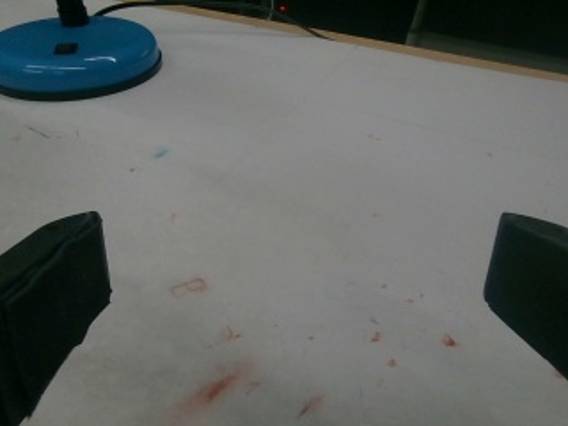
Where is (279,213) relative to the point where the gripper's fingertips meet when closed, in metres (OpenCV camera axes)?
(-0.005, -0.006, 0.082)

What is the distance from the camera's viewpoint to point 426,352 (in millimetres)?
141

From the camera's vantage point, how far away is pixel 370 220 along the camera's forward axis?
19.5 centimetres

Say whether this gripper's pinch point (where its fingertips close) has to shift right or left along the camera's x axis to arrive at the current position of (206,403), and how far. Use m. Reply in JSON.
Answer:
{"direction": "left", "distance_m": 0.027}

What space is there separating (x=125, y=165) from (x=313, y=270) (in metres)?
0.126

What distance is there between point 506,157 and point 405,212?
101mm

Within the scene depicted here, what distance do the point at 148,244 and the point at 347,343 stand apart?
9.6 cm

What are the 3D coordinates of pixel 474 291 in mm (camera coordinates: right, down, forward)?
(79, 33, 165)

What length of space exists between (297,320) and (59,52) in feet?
0.894

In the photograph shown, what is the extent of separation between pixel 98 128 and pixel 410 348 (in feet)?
0.735

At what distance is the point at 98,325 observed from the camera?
0.454ft

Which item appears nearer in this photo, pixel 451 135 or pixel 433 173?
pixel 433 173

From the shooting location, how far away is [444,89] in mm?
331

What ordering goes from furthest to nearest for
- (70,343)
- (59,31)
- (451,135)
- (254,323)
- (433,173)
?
(59,31), (451,135), (433,173), (254,323), (70,343)

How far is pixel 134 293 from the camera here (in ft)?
0.494

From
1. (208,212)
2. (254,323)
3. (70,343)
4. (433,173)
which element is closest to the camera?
(70,343)

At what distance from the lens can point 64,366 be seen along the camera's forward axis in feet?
0.414

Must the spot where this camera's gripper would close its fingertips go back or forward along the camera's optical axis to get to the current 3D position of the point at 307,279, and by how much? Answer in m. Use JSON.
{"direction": "forward", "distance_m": 0.051}

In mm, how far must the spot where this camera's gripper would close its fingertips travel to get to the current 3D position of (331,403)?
58

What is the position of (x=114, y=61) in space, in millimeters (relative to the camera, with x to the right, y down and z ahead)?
(-128, -115, 283)

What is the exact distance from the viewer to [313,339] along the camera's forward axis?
0.465 feet

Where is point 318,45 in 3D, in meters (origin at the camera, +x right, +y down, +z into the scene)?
(0.035, -0.173, 0.400)

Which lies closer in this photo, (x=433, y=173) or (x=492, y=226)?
(x=492, y=226)

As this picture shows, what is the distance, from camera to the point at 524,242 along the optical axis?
0.249 ft

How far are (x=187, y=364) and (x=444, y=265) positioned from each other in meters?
0.117

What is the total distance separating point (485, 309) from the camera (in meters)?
0.158
